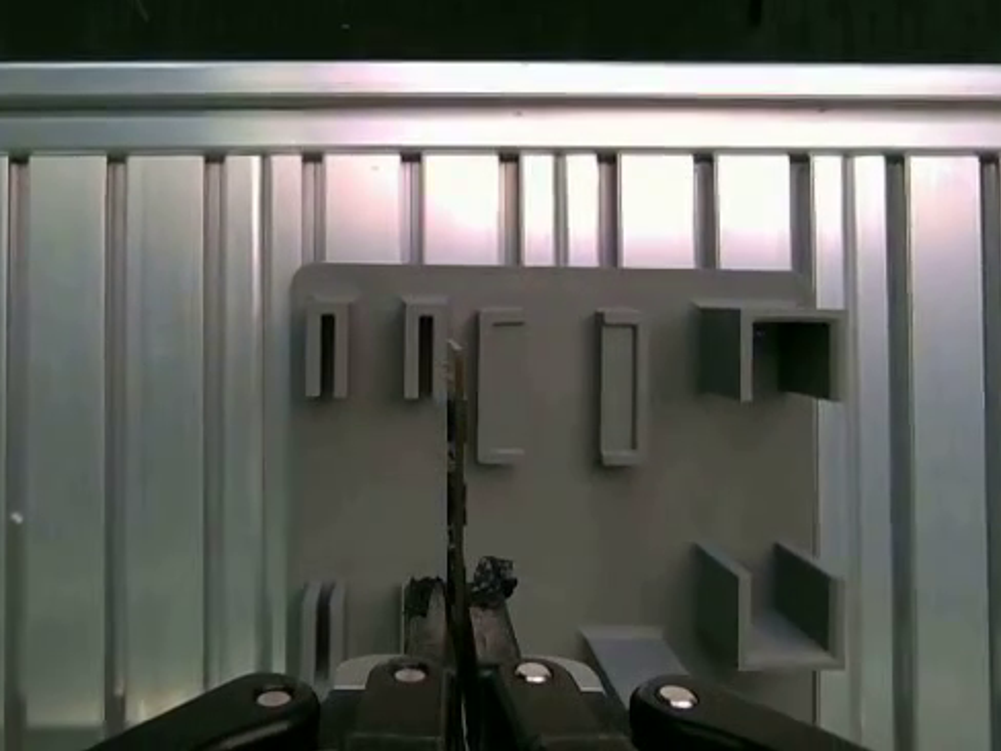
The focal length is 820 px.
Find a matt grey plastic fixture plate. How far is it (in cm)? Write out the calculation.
Pixel: (610, 470)
Edges: (292, 479), (815, 494)
Apparent span = √((815 − 292)² + (494 − 479)²) = 523 px
Actual span ≈ 20.5 cm
Depth = focal length × actual span ÷ apparent span = 820 × 20.5 ÷ 523 = 32.1 cm
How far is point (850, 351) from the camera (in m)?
0.326
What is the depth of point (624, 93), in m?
0.326
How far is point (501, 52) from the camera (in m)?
1.102
